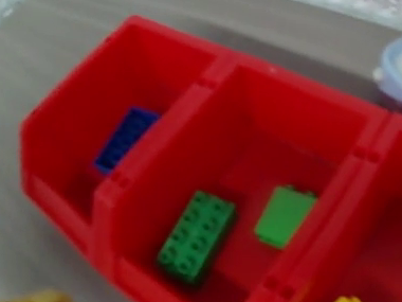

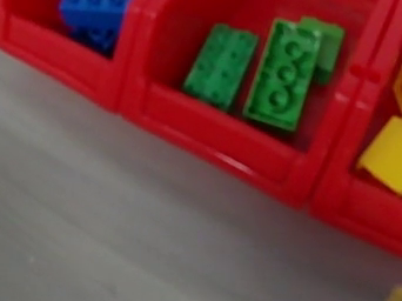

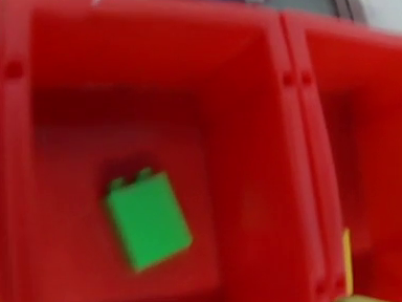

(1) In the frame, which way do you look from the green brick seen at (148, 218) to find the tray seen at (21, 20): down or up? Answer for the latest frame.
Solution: up
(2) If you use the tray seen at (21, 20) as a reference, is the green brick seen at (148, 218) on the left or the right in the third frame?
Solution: right
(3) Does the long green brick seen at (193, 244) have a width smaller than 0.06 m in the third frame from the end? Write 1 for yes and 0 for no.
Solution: 1
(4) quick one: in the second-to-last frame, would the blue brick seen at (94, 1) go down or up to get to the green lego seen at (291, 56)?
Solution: down
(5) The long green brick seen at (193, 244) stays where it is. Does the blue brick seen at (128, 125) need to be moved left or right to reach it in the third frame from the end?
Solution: right
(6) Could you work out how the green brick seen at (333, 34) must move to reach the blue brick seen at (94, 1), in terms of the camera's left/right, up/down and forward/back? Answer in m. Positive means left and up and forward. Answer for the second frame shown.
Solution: (0.159, 0.021, -0.007)
